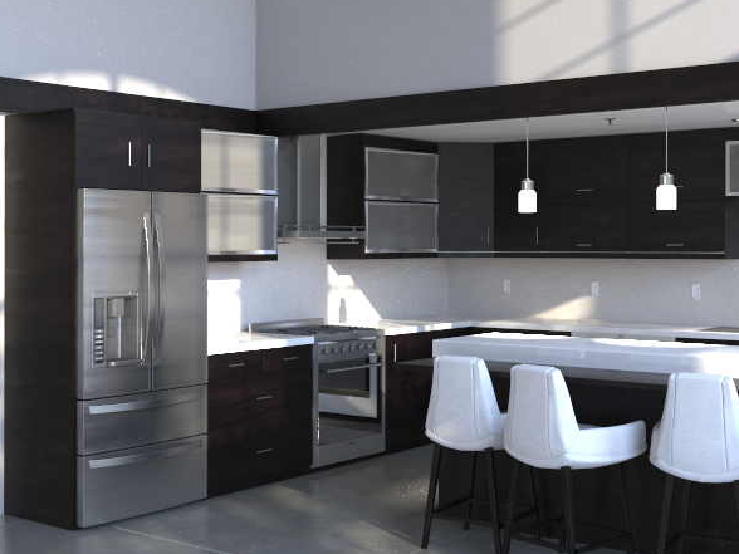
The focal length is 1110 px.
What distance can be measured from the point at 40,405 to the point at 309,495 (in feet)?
5.34

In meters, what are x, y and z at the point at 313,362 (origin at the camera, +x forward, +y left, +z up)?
(7.18, 0.36, -0.54)

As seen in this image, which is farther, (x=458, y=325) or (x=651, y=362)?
(x=458, y=325)

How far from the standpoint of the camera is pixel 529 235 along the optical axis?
8593mm

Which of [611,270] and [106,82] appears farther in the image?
[611,270]

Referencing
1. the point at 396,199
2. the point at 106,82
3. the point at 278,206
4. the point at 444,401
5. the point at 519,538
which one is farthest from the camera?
the point at 396,199

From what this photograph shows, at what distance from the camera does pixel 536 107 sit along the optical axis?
20.4 feet

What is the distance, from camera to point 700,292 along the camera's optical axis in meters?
8.08

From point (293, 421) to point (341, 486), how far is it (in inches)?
20.5

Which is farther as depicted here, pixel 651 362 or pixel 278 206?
pixel 278 206

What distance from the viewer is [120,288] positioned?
593 centimetres

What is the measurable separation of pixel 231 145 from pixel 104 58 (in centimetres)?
93

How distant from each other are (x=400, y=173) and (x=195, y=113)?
181cm

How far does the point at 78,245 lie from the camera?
5796 mm

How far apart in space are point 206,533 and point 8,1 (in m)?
3.07

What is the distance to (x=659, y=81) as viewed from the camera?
5.75m

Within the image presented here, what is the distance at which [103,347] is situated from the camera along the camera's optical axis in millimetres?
5869

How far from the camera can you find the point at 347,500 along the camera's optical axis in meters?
6.47

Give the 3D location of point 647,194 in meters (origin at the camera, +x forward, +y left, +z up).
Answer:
(7.96, -2.01, 0.60)

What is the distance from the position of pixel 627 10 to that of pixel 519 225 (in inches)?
116

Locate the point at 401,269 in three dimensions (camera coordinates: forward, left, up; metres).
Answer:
(8.98, -0.26, 0.06)

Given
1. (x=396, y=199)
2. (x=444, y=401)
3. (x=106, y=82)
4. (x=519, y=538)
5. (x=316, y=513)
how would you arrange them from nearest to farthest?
(x=519, y=538), (x=444, y=401), (x=316, y=513), (x=106, y=82), (x=396, y=199)

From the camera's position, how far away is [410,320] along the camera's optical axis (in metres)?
8.57
